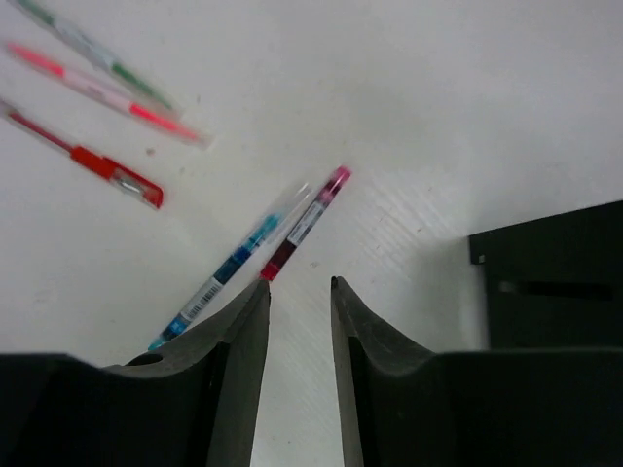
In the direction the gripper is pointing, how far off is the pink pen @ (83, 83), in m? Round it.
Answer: Roughly 0.16 m.
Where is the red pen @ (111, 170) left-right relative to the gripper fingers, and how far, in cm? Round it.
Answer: 12 cm to the left.
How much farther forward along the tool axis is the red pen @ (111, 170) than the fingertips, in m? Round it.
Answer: Roughly 0.11 m.
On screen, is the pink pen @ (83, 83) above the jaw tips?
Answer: Yes.
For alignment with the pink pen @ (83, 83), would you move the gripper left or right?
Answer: Left.
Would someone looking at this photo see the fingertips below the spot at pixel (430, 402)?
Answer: No.
